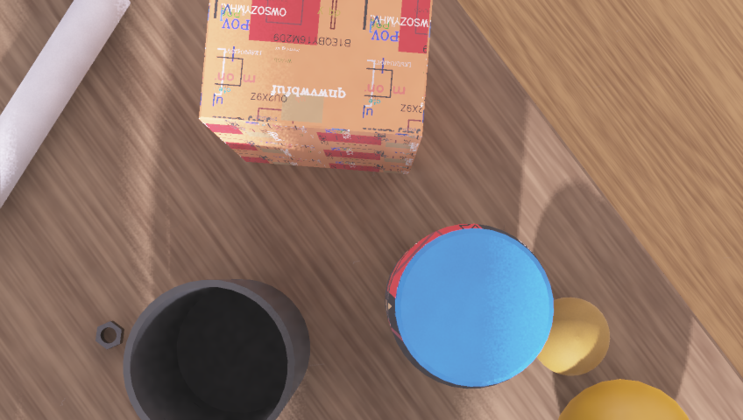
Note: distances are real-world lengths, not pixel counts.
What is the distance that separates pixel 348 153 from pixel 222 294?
0.12 m

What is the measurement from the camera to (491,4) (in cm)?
122.9

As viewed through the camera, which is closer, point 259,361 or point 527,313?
point 527,313

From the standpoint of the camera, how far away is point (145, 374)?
48.0 cm

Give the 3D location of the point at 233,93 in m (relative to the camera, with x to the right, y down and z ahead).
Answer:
(-0.054, -0.045, 0.416)

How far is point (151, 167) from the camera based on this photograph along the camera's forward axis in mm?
571

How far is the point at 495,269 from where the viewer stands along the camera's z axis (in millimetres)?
422

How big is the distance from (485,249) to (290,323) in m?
0.11

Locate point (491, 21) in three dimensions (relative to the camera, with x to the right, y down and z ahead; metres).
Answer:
(0.138, -0.217, 1.228)

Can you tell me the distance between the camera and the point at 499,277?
42.2 cm

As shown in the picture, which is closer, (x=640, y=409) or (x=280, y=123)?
(x=280, y=123)

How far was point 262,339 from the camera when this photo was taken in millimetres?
562

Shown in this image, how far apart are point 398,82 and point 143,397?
0.580ft

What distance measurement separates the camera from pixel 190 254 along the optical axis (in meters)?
0.57

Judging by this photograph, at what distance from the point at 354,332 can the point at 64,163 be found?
7.05 inches

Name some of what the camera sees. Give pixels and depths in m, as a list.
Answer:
- jar (470, 305): 0.421 m
- nut (102, 339): 0.560 m

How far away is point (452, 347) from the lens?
1.377ft

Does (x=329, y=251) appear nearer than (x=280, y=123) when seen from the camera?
No
